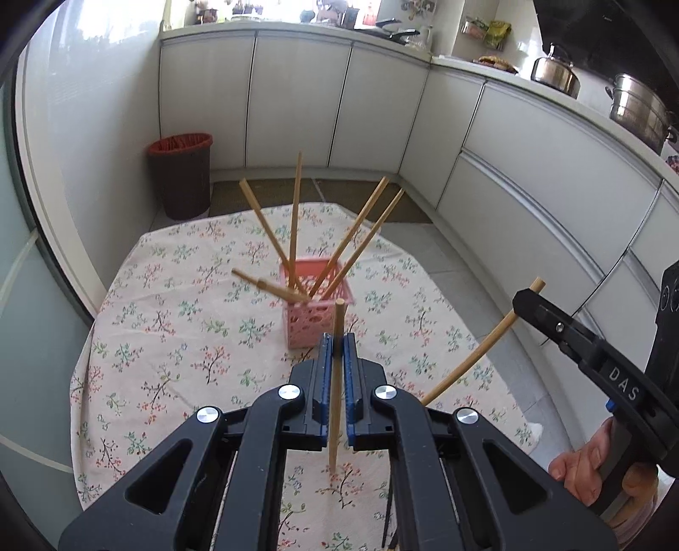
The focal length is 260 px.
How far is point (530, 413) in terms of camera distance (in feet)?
1.83

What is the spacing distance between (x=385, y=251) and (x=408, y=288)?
0.10m

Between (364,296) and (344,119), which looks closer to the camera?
(364,296)

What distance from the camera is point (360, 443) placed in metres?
0.07

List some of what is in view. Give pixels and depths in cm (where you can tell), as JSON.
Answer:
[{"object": "pink slotted basket", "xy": [321, 316], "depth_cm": 29.5}, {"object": "red liner", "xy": [182, 144]}, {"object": "floral tablecloth", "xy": [177, 322], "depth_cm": 32.4}]

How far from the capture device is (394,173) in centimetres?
133.9

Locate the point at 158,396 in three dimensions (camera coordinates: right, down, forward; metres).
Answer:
(-0.227, 0.148, 0.243)

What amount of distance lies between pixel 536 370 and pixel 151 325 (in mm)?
1051

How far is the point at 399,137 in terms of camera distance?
117.1cm

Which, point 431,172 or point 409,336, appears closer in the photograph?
point 409,336

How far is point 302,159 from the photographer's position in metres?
1.14

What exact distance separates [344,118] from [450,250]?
758mm

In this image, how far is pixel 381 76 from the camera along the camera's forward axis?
906 millimetres

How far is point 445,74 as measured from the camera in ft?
2.71

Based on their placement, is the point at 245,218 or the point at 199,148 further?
the point at 199,148

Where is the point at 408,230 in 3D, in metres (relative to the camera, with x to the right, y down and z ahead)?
(0.294, -0.204, 1.089)

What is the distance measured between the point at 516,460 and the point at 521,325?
90.6 centimetres

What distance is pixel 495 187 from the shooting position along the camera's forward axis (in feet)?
2.50
